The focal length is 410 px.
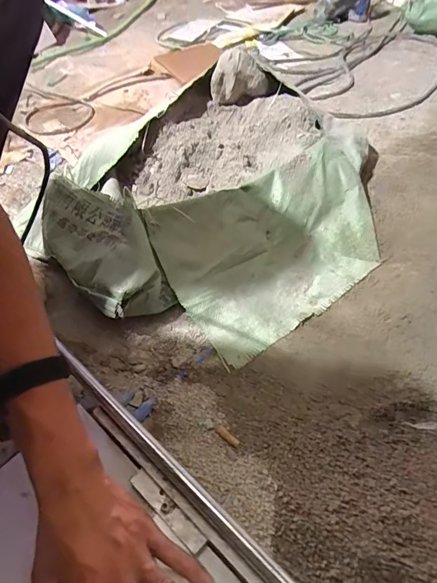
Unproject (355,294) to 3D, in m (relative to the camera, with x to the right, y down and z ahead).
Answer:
(0.207, 0.004, 0.621)

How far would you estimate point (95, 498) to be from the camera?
0.34m

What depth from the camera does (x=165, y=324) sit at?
0.58m

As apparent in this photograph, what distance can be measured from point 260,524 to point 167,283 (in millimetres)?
325

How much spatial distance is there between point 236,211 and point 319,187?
157 mm

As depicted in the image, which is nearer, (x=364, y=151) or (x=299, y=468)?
(x=299, y=468)

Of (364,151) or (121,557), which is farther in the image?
(364,151)

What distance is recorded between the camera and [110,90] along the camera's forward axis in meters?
1.17

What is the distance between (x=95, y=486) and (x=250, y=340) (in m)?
0.28

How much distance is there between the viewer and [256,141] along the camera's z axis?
81.0cm

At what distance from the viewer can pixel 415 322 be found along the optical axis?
0.58 m

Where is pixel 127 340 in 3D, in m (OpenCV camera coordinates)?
(-0.127, 0.068, 0.573)

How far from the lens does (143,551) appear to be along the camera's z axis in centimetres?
33.1

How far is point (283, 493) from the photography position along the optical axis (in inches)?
16.29

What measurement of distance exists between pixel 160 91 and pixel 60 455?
1.04 m

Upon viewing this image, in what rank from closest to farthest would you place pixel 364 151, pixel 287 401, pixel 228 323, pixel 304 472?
pixel 304 472 < pixel 287 401 < pixel 228 323 < pixel 364 151

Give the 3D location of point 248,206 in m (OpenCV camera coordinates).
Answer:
(0.049, -0.138, 0.668)

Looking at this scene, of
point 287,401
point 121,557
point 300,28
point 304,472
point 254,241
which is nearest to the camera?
point 121,557

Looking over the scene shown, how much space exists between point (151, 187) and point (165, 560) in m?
0.61

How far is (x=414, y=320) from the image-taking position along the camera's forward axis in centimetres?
58.5

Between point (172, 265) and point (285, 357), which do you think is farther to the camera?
point (172, 265)

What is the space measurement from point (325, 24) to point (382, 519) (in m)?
1.51

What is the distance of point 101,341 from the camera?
22.59 inches
